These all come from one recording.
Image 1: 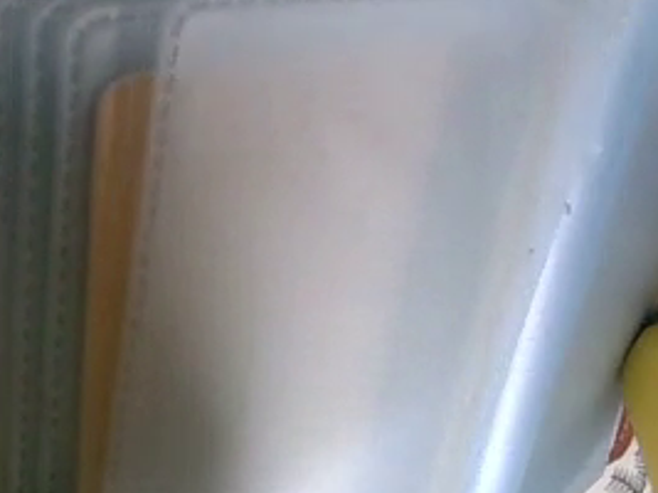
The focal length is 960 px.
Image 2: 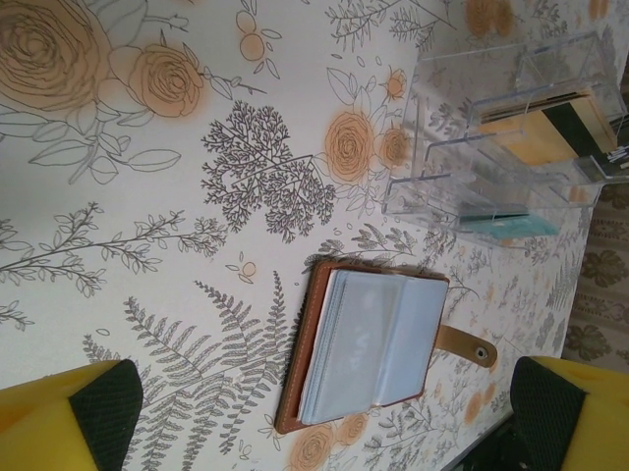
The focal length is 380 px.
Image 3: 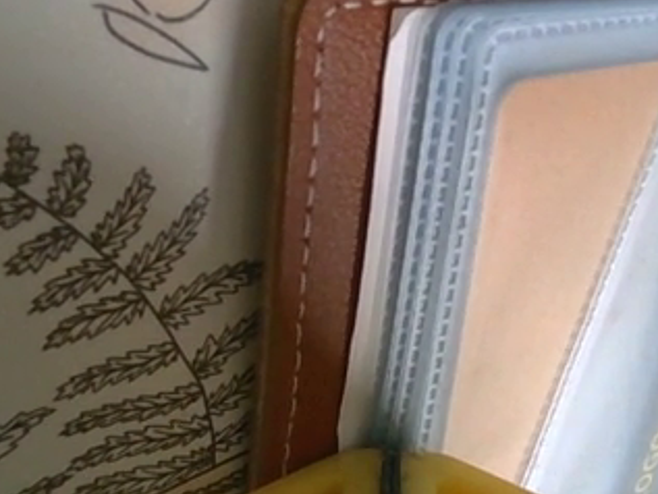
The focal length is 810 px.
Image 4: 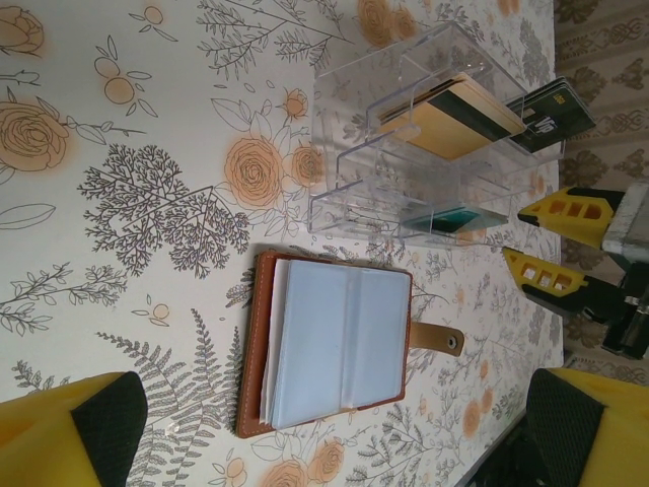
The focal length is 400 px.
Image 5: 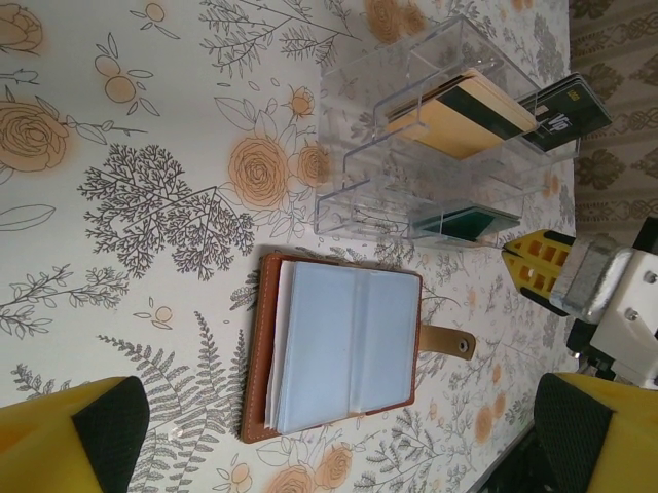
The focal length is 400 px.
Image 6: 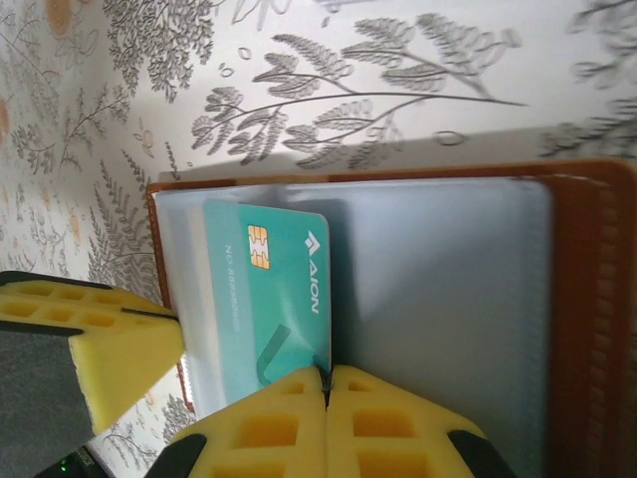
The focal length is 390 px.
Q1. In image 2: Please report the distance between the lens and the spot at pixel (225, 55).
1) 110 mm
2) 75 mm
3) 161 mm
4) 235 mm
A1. 3)

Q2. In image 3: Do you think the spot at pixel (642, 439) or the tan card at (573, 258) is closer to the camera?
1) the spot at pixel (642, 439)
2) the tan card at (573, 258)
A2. 2)

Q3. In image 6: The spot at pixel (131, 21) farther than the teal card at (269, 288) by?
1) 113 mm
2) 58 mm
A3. 2)

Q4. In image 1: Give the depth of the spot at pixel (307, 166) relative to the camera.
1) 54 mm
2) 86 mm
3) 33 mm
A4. 2)

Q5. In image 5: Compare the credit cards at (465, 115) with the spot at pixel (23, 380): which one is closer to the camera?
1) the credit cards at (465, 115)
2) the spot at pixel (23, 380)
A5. 2)

